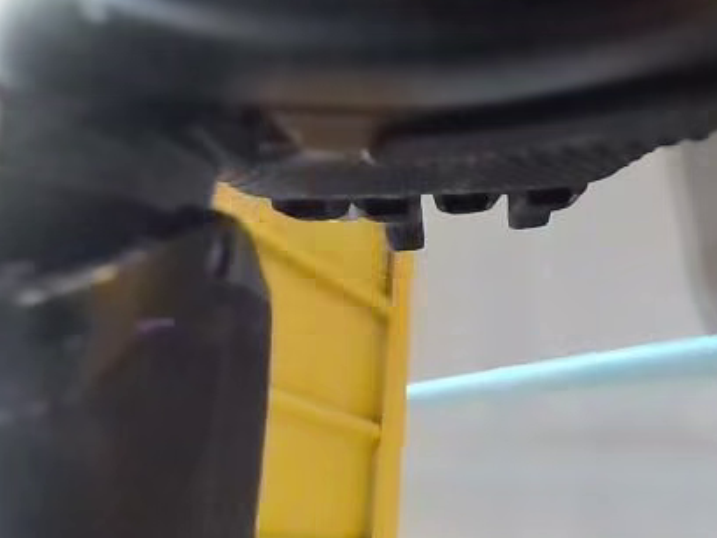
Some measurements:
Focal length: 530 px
camera range to the point at (367, 37)	42 mm.
the point at (125, 460) → the point at (367, 37) length	38 mm.
the point at (540, 41) distance to camera	42 mm.
the point at (49, 445) depth	38 mm.
lens-to-point at (125, 460) distance	41 mm.
